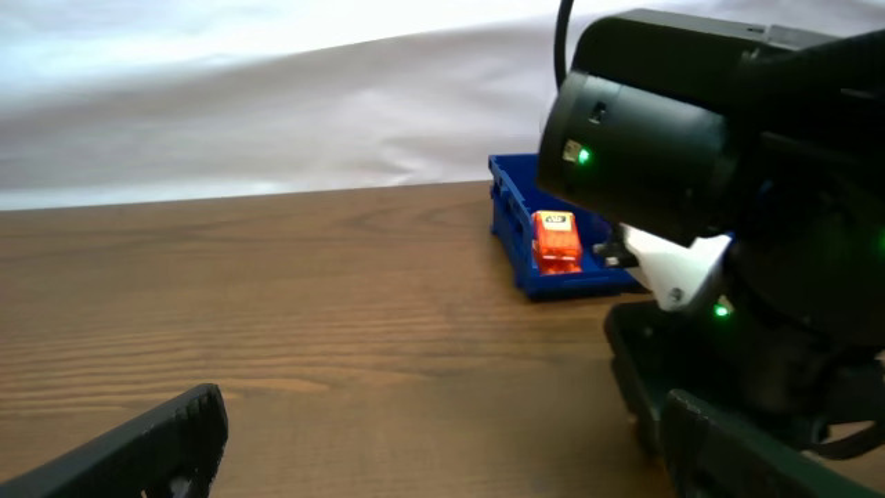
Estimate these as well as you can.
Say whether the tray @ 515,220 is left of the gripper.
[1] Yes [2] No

2

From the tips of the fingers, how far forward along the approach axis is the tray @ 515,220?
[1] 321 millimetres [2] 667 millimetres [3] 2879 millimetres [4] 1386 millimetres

1

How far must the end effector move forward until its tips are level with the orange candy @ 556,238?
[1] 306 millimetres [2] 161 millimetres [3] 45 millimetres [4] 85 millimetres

1

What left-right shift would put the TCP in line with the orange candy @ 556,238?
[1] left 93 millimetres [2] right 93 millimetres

2

